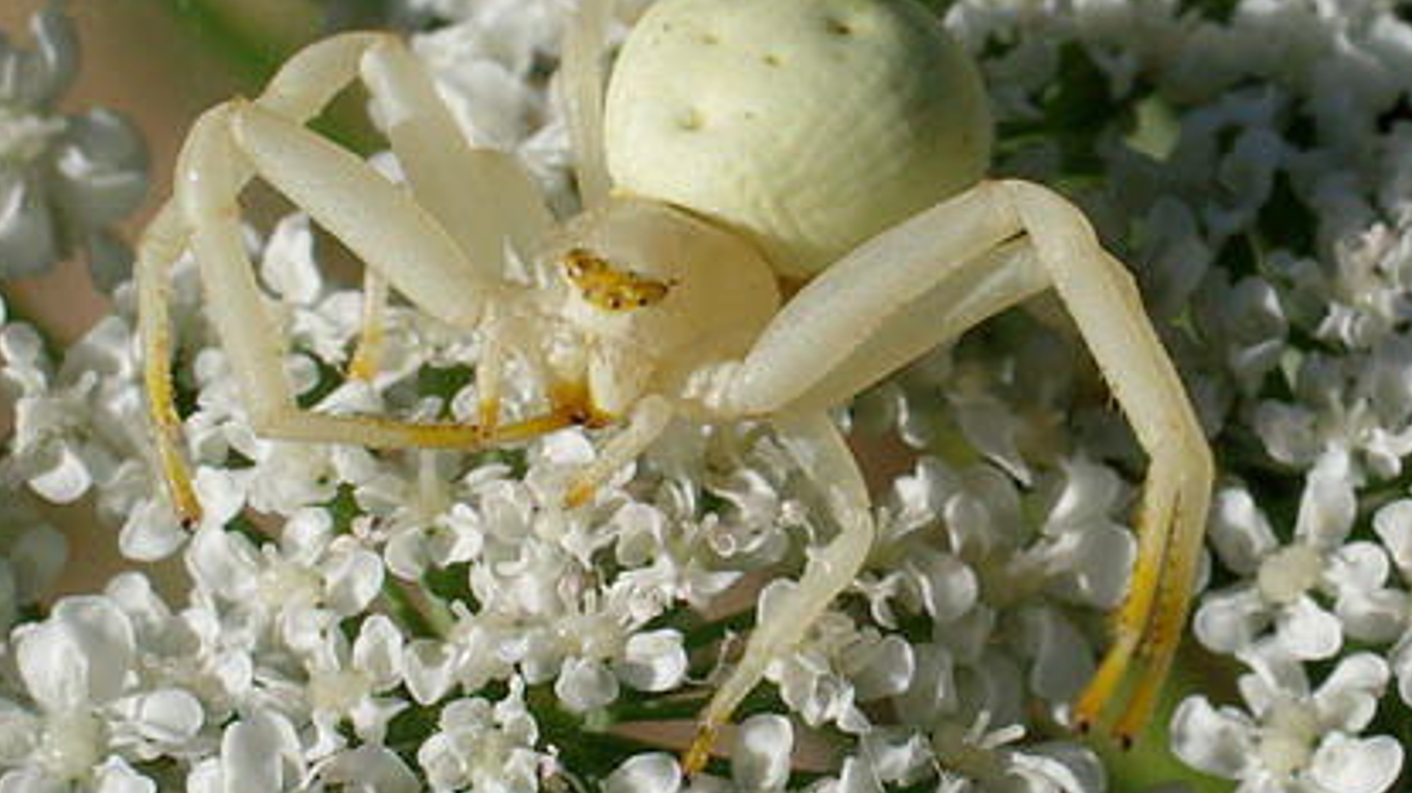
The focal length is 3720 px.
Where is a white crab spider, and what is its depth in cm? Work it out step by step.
Location: (688, 260)
Edge pixels: (178, 168), (1168, 362)
Size in the image = sqrt((1168 - 178)^2 + (362 - 168)^2) = 1009 px
Physical size: about 1.6 cm
Distance = focal length * physical size / size in the image = 3720 * 1.6 / 1009 = 5.9 cm
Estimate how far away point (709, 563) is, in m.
0.058
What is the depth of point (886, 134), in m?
0.058
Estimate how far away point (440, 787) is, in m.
0.055
